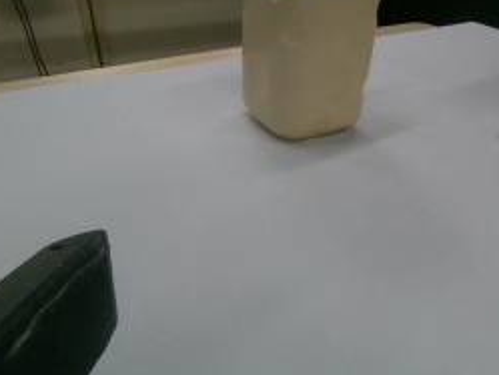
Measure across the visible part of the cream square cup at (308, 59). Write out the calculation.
Actual size ≈ 9.5 cm
Opposite edges: (243, 59), (369, 59)
Size in the image = 369 − 243 = 126 px
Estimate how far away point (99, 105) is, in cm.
38.0
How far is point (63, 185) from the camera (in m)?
0.28
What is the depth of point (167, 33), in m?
1.53
